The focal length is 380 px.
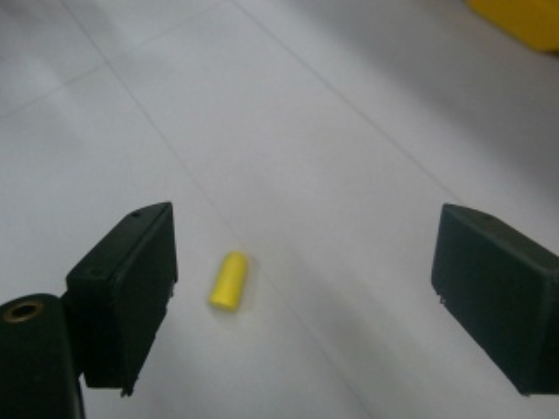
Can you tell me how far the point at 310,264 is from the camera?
0.551 feet

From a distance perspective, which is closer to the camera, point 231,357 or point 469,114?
point 231,357

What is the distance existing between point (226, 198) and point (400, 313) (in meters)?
0.094

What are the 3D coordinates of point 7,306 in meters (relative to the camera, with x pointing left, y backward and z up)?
(0.047, -0.064, -0.017)

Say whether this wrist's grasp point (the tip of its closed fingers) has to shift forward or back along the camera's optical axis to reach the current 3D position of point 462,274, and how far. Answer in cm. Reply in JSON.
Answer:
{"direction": "back", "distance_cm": 2.2}

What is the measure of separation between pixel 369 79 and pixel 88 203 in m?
0.164

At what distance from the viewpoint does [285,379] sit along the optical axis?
14.8 cm

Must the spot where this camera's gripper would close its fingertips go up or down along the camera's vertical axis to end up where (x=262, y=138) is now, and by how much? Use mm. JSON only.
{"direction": "up", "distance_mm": 44}

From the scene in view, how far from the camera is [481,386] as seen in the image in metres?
0.143

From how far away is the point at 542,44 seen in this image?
0.679 ft

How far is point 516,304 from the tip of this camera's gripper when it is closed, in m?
0.056

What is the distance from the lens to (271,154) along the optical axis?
0.195 metres

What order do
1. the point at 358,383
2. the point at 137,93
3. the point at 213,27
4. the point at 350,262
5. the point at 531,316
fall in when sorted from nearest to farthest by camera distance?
1. the point at 531,316
2. the point at 358,383
3. the point at 350,262
4. the point at 137,93
5. the point at 213,27

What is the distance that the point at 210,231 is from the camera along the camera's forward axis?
0.584ft

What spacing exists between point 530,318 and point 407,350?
86 mm

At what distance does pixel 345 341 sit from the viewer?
0.153 m

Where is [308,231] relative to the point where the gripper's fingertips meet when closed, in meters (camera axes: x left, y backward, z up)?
(-0.007, -0.063, -0.004)

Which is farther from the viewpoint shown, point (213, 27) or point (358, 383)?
point (213, 27)

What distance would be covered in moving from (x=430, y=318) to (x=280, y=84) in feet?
0.472

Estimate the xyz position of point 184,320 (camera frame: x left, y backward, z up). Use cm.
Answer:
(4.0, -16.0, -4.7)

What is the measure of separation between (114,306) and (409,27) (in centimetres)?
23.3

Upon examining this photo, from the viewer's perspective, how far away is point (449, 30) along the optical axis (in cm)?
22.6

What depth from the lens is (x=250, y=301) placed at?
162 millimetres

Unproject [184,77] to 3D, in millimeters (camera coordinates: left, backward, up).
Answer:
(57, -224, 78)

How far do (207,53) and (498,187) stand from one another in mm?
178

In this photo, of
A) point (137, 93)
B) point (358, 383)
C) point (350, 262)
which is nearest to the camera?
point (358, 383)

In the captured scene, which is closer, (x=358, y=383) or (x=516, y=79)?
(x=358, y=383)
